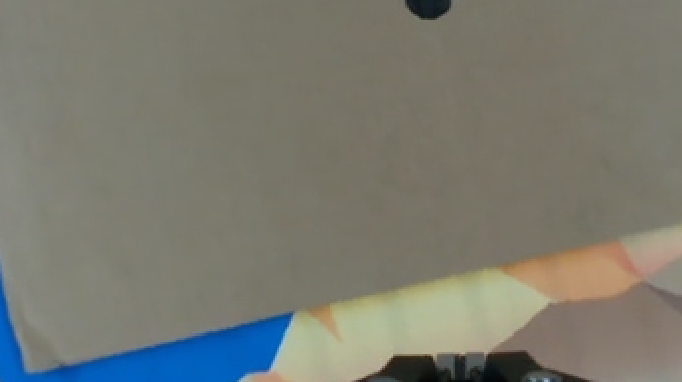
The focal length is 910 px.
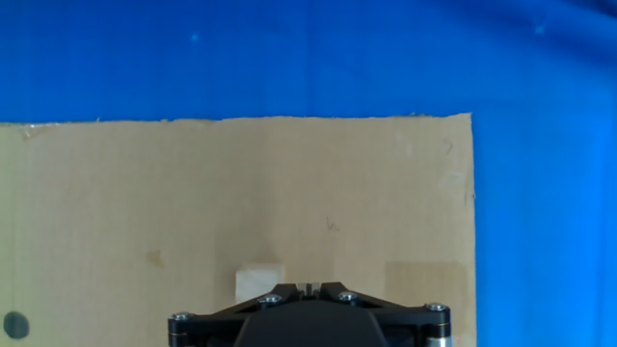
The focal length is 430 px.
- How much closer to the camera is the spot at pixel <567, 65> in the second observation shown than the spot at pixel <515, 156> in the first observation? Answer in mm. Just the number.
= 109
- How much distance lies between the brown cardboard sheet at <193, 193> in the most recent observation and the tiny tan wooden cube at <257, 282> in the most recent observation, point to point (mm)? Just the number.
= 90
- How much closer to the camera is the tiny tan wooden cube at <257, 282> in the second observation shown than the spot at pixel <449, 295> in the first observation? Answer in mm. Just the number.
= 148
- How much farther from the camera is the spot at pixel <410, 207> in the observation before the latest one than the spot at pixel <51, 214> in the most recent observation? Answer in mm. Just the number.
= 99
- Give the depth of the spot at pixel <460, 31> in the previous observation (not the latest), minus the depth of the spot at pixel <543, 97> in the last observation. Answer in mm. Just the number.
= 108
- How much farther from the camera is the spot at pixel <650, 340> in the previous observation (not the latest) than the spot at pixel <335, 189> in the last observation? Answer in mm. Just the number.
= 103
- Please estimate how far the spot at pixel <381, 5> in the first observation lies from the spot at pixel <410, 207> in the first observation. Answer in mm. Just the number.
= 98
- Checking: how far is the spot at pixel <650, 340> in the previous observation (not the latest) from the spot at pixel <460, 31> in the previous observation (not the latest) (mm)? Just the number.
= 176
